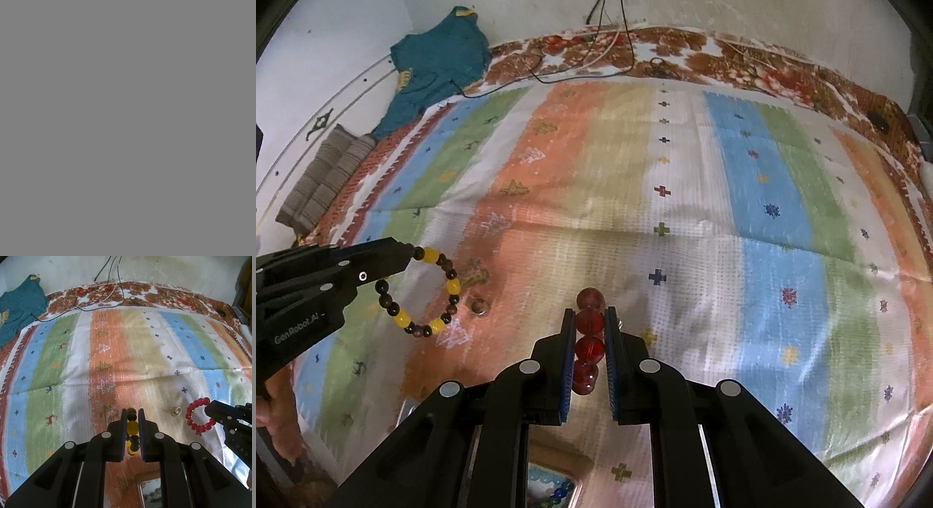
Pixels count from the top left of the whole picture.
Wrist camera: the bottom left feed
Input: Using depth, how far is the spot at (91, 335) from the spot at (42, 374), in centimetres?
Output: Just about 20.8 cm.
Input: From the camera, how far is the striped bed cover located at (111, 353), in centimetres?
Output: Approximately 33.8 cm.
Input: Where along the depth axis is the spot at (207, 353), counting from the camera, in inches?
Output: Approximately 14.8 in.
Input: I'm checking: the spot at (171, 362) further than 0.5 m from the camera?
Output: no
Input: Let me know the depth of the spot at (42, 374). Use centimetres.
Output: It's roughly 28.4 cm from the lens.
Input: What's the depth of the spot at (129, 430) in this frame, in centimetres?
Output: That's 11.2 cm.
